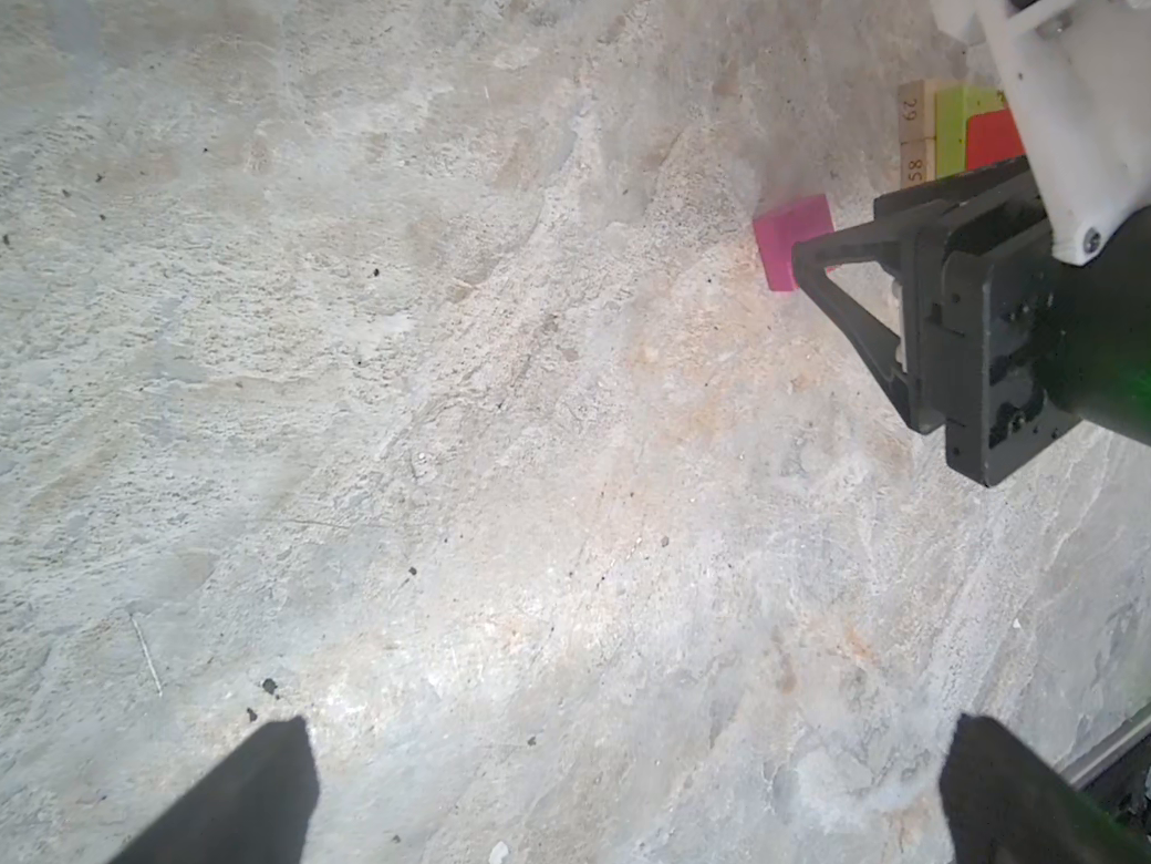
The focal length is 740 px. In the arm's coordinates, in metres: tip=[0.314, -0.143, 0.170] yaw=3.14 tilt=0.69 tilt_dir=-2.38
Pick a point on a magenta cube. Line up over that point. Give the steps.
Magenta cube: pixel (796, 220)
Where the gripper would land: (357, 501)
Error right in the image ≈ 0.166 m
Error up in the image ≈ 0.090 m
Image right, in the arm's axes = (cos(yaw), sin(yaw)) = (cos(3.14), sin(3.14)) = (-1.000, 0.002)
Image up, in the arm's axes = (-sin(yaw), cos(yaw)) = (-0.002, -1.000)
Move = error right × image right + error up × image up = 0.166 × (-1.000, 0.002) + 0.090 × (-0.002, -1.000) = (-0.166, -0.090) m
Target = tip + move = (0.314, -0.143) + (-0.166, -0.090) = (0.148, -0.233) m
Distance to move = √((-0.166)² + (-0.090)²) = 0.189 m
Lined up before moving (within 0.02 m)? 0.189 ≥ 0.02, so no
